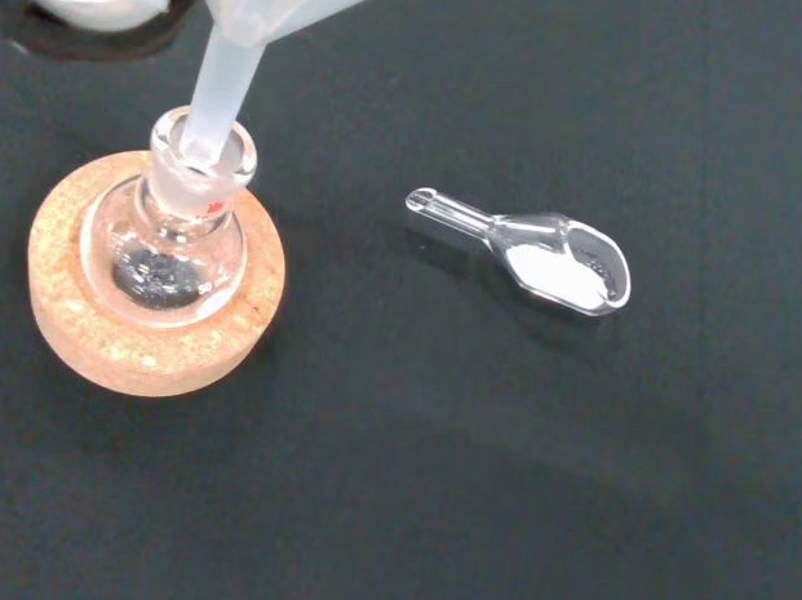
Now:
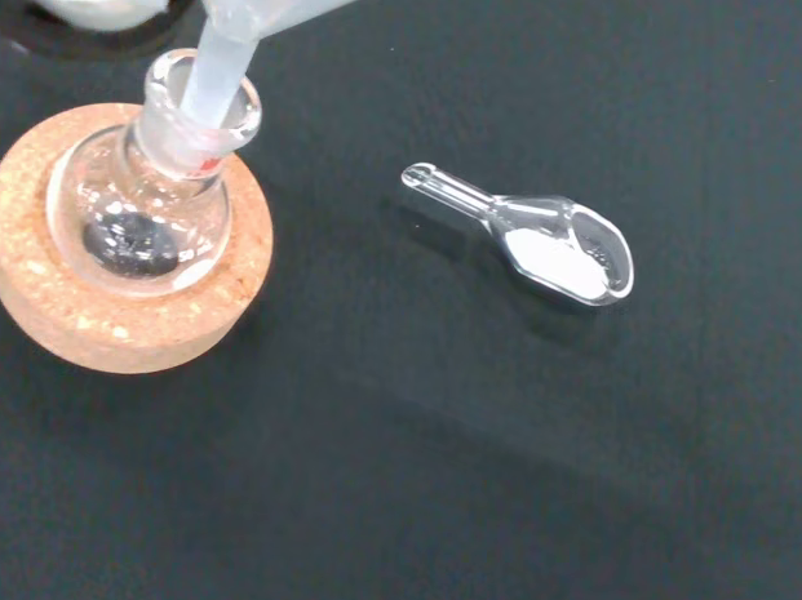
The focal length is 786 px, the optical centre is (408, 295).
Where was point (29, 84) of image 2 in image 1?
[60, 134]
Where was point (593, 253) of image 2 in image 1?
[591, 265]
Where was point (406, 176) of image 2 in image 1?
[409, 201]
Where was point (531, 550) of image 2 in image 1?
[537, 549]
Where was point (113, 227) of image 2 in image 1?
[139, 267]
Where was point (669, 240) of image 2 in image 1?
[668, 249]
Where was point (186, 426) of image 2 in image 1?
[212, 443]
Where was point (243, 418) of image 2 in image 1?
[263, 434]
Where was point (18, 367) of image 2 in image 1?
[59, 394]
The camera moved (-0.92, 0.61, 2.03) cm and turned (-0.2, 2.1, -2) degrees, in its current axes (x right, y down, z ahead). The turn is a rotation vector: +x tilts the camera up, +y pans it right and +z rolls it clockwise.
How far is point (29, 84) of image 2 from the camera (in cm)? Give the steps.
In image 1: (60, 134)
Lens distortion: small
With the camera's turn undone = (60, 134) rotated by (0.2, -2.1, 2) degrees = (31, 116)
Disparity in y = 116 - 84 = 32 px
Pixels from centre = 116 - 295 = -179 px
Depth = (focal length * move down - pixels from centre * move ahead) / disparity = (786 * 0.61 - (-179) * 2.03) / 32 = (479.46 - (-363.37)) / 32 = 842.83 / 32 = 26.3 cm
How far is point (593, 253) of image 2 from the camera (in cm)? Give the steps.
In image 1: (591, 265)
Lens distortion: small
With the camera's turn undone = (591, 265) rotated by (0.2, -2.1, 2) degrees = (562, 268)
Disparity in x = 562 - 593 = -31 px
Pixels from centre = 562 - 408 = 154 px
Depth = (focal length * move right - pixels from centre * move ahead) / disparity = (786 * (-0.92) - 154 * 2.03) / (-31) = (-723.12 - 312.62) / (-31) = -1035.74 / (-31) = 33.4 cm
